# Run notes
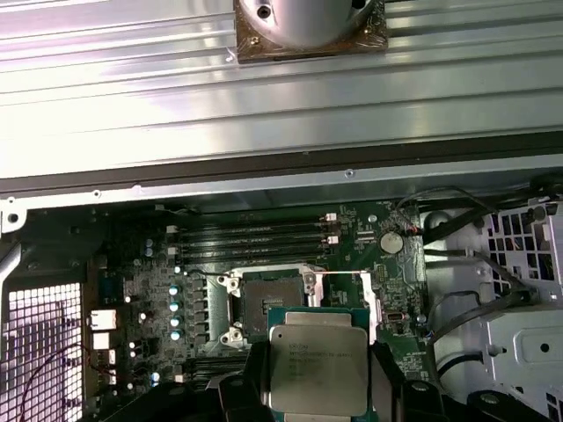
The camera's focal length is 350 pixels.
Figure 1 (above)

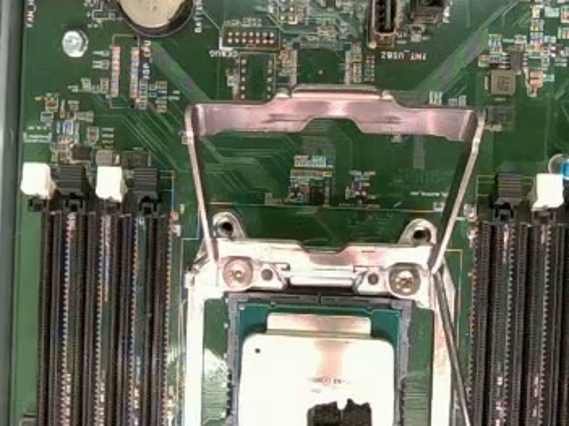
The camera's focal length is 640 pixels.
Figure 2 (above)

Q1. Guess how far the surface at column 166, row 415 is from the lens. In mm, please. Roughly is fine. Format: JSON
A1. {"result_mm": 188}

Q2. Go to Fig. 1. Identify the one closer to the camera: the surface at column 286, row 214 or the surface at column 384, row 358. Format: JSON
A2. {"result": "surface at column 384, row 358"}

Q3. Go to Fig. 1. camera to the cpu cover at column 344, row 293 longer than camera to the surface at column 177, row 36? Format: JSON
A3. {"result": false}

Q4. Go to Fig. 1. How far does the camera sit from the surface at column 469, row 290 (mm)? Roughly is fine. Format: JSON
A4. {"result_mm": 329}

